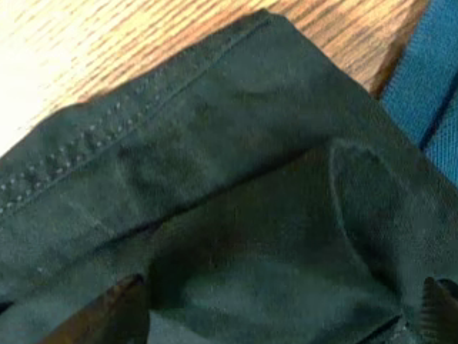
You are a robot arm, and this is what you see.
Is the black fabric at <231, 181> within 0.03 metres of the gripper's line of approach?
yes
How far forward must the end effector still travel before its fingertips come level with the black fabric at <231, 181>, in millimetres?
about 35 millimetres
